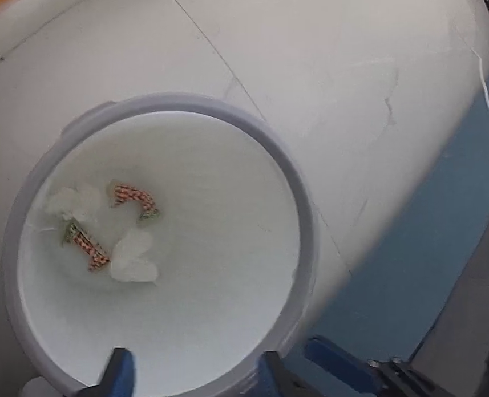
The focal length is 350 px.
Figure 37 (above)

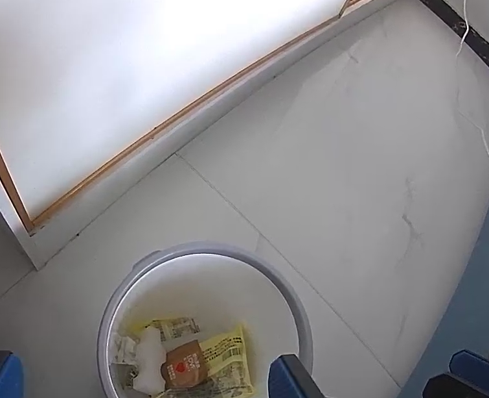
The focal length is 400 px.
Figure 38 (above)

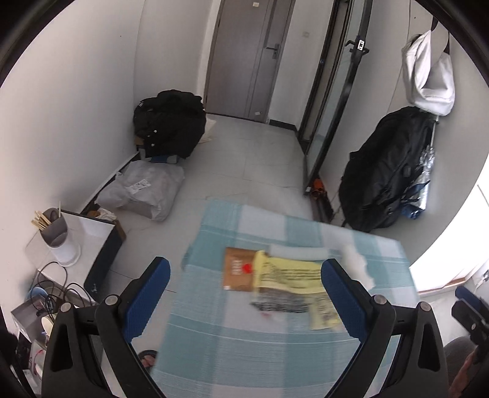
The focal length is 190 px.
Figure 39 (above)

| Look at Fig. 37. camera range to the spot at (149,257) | 381 millimeters. |
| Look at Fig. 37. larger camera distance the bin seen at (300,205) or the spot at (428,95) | The spot at (428,95). |
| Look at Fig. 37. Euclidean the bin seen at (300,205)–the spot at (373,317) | 336 millimeters. |
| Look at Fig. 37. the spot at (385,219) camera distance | 644 millimeters. |
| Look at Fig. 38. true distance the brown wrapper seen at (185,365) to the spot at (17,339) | 245 millimeters. |
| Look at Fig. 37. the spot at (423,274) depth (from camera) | 481 millimeters. |
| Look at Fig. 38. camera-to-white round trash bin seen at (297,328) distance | 366 millimeters. |
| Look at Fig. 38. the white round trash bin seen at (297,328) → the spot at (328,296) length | 300 millimeters. |
